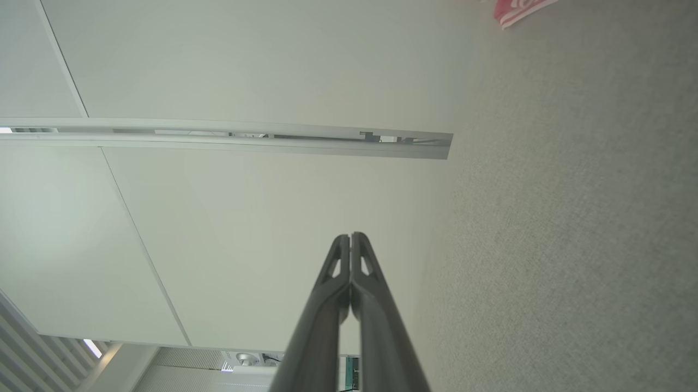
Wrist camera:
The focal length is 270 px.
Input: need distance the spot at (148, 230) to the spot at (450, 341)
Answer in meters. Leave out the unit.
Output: 1.02
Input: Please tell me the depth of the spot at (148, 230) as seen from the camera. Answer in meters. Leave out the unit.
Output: 0.92
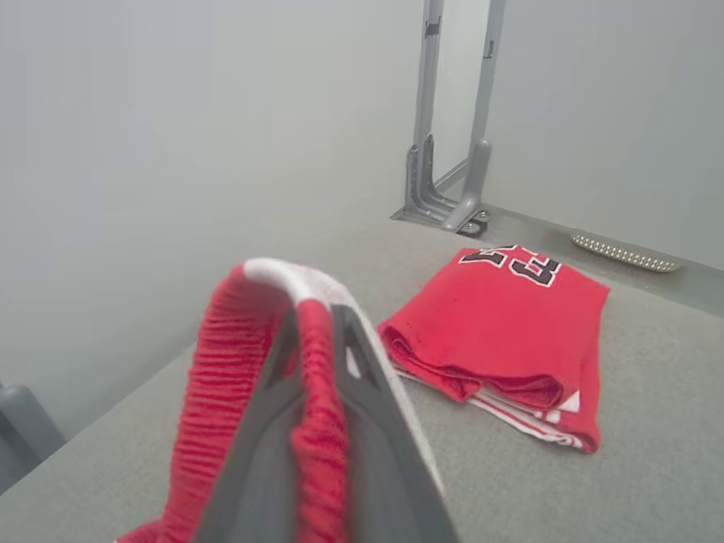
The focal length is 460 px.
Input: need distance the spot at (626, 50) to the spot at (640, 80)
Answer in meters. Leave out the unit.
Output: 0.06
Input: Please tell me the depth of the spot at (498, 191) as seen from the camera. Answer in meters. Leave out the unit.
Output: 1.14
